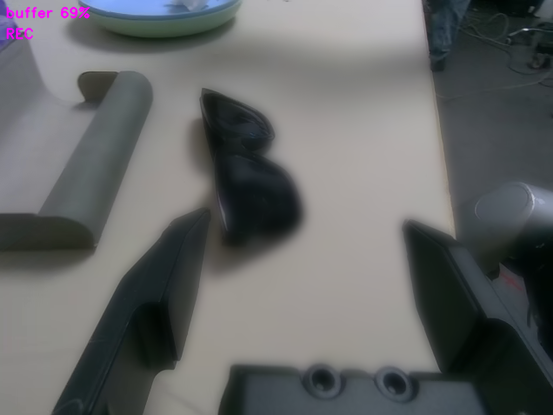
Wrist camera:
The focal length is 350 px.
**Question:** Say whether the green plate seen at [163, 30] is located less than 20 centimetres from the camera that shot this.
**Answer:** no

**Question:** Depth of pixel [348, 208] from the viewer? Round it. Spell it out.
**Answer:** twenty-one centimetres

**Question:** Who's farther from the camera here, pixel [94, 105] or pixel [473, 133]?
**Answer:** pixel [473, 133]

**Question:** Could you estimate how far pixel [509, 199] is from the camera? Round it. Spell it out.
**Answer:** thirty-eight centimetres

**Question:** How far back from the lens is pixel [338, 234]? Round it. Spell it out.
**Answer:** twenty centimetres

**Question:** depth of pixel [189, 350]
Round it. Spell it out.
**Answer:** fifteen centimetres

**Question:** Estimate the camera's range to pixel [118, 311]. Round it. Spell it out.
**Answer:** eight centimetres

